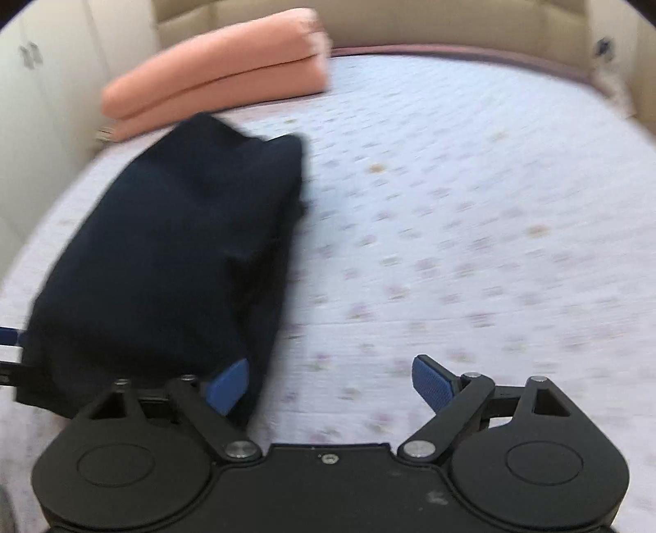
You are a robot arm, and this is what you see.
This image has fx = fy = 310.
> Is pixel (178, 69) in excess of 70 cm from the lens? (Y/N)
N
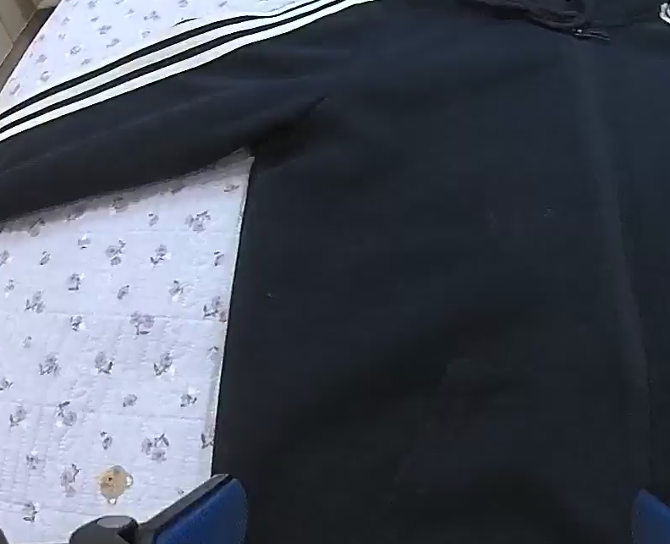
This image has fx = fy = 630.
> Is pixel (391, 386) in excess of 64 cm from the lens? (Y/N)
N
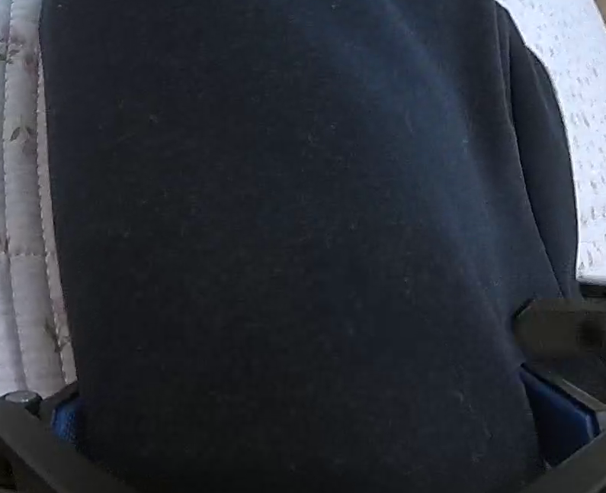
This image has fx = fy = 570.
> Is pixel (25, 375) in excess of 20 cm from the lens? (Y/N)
N
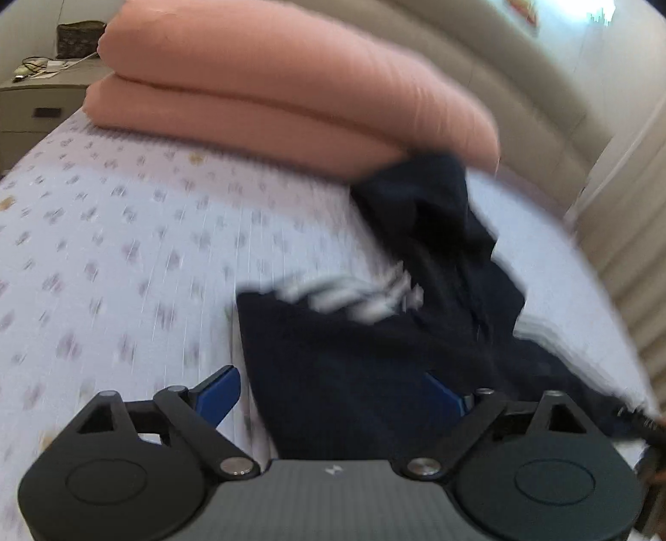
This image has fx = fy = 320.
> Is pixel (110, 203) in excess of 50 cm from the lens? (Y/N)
N
